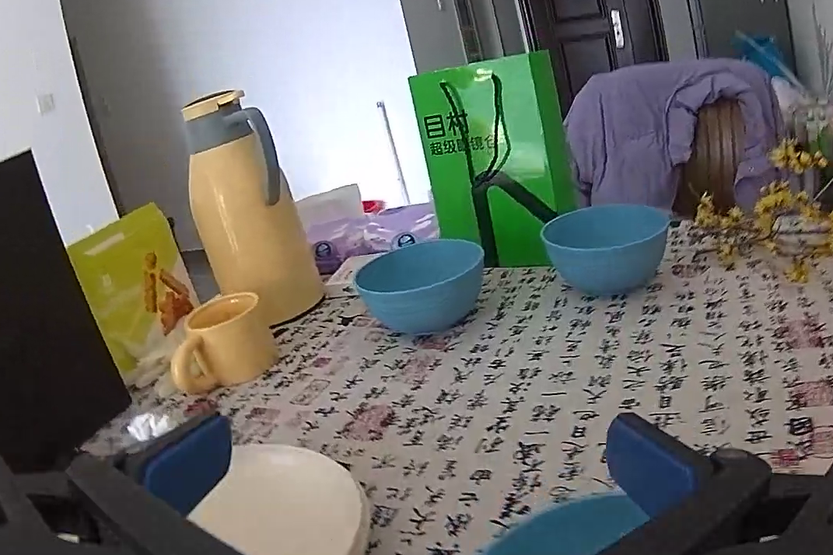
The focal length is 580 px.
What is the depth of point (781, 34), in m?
2.421
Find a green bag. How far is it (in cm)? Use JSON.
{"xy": [490, 120], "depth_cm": 70.1}
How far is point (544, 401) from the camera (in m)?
0.482
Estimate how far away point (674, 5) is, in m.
4.007
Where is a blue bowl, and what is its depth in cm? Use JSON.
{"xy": [442, 296], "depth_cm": 59.3}
